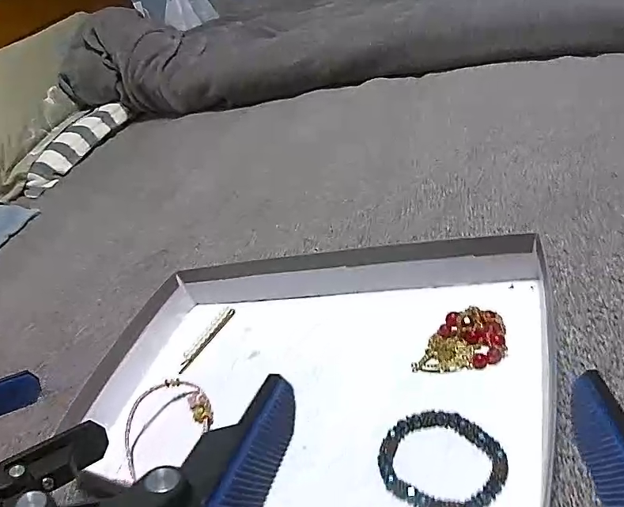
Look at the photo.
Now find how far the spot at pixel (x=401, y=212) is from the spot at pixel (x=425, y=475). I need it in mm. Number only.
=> 254
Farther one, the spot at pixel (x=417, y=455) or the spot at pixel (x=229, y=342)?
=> spot at pixel (x=229, y=342)
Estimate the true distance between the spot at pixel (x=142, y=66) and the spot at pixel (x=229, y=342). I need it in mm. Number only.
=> 927
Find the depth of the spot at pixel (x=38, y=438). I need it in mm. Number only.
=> 339
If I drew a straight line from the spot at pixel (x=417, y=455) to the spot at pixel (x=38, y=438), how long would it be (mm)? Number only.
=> 312
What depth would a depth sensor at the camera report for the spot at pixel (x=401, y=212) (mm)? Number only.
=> 419
